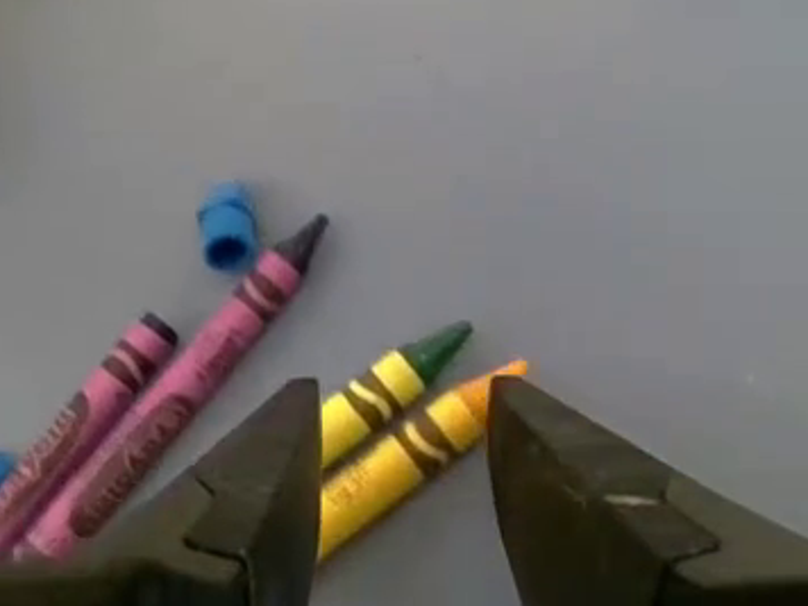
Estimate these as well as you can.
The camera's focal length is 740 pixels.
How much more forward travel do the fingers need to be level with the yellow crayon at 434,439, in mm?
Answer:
6 millimeters.
